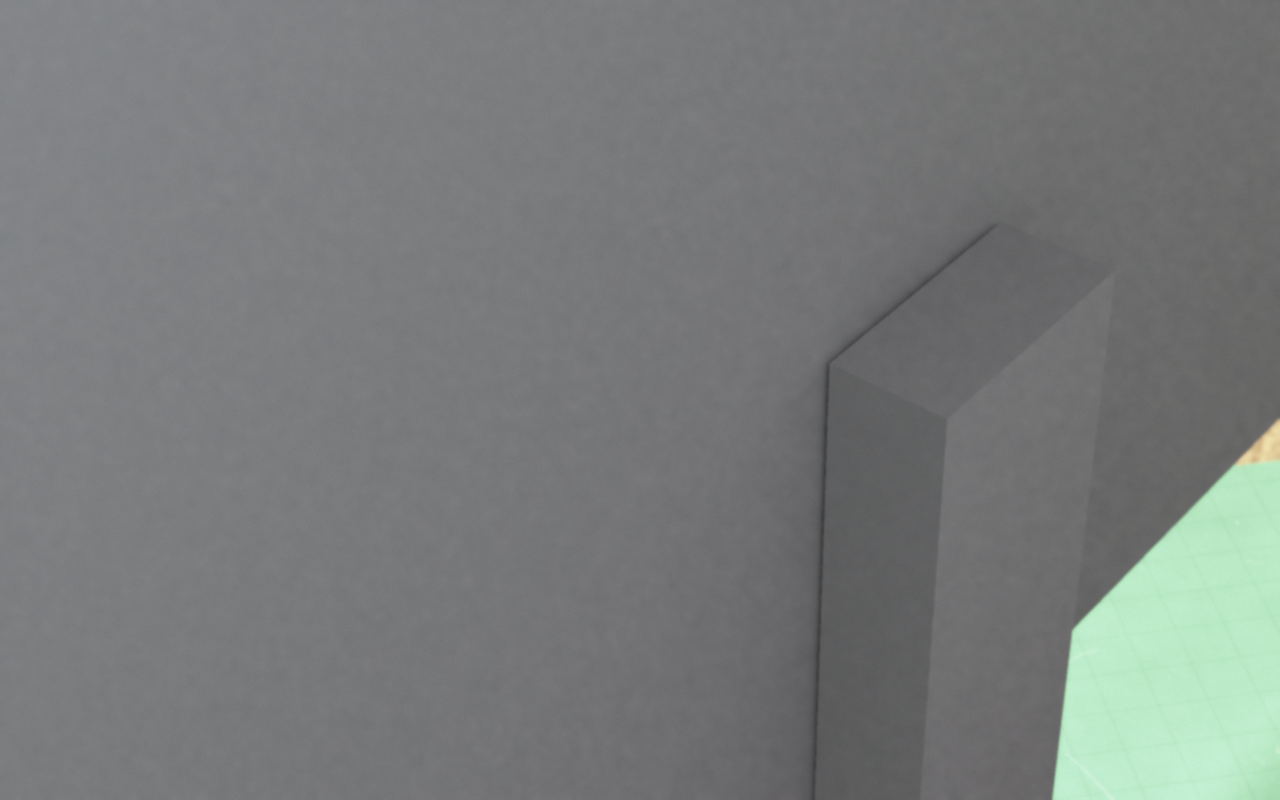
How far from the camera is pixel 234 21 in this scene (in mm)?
307

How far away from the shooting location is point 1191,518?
845 mm

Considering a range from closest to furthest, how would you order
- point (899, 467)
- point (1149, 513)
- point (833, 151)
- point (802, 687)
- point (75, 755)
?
point (75, 755), point (833, 151), point (899, 467), point (802, 687), point (1149, 513)

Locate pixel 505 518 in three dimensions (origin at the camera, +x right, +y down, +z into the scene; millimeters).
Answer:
(-21, 18, 397)

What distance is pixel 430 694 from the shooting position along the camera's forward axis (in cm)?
40.0

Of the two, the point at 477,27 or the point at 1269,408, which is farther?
the point at 1269,408

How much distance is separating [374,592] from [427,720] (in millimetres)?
34

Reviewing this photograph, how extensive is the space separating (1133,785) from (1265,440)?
30.5 centimetres

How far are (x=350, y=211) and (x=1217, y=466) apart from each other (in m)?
0.364

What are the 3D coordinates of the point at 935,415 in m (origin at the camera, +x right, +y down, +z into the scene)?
(0.051, 0.003, 0.447)

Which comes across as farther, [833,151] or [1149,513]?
[1149,513]

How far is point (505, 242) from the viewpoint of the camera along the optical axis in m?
0.368

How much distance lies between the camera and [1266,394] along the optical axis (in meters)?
0.658

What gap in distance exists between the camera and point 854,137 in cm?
43.6

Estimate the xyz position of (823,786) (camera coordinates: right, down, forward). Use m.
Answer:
(0.037, 0.078, 0.525)

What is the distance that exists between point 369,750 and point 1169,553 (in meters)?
0.487

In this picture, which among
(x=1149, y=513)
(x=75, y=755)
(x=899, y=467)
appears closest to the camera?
(x=75, y=755)

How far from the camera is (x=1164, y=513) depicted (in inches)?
24.91

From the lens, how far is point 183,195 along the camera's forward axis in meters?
0.312

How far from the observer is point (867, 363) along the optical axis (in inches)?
18.05

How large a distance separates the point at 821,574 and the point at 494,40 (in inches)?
6.90

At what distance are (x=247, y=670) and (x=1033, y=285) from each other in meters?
0.181

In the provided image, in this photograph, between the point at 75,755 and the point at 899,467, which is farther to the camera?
the point at 899,467
